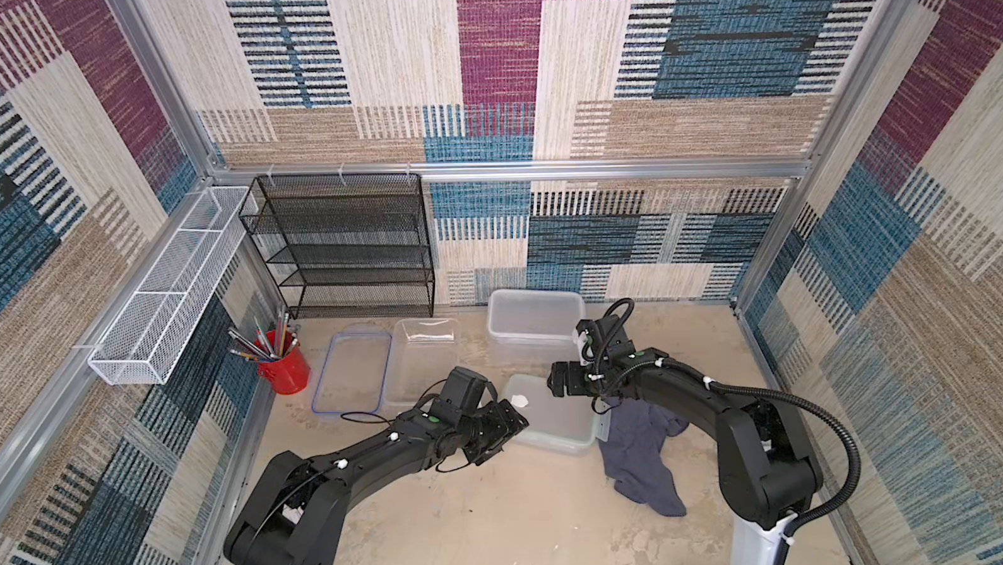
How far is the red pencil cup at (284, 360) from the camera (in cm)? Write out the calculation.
Actual span: about 15.3 cm
Edges: (280, 327), (287, 393)
Span in pixels = sqrt((287 - 280)^2 + (393 - 327)^2) = 66 px
Focal length: about 480 px
Depth = focal length * actual span / span in pixels = 480 * 15.3 / 66 = 111.3 cm
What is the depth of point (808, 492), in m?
0.536
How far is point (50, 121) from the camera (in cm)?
61.5
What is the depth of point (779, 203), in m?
1.048
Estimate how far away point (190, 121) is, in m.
0.860
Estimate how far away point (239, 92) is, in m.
0.840
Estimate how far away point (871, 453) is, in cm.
85.0
